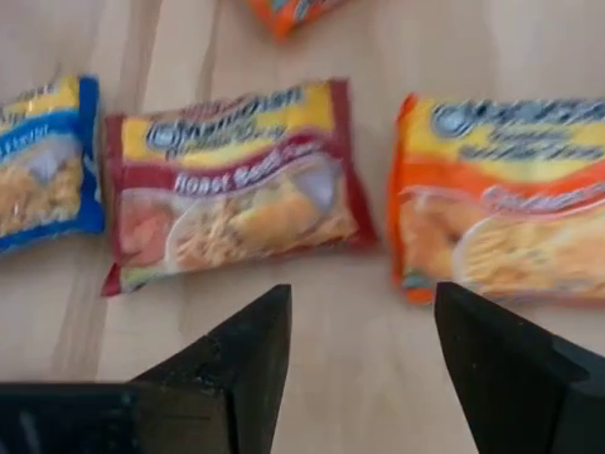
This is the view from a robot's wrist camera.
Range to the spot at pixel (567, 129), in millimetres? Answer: about 197 mm
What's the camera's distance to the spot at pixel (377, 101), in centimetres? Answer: about 25.4 cm
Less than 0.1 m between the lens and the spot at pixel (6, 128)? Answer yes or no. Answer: no
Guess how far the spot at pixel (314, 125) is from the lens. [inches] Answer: about 8.9 in
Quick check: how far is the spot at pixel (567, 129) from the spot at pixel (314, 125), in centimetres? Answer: about 12.9 cm
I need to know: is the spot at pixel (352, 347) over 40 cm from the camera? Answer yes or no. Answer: no
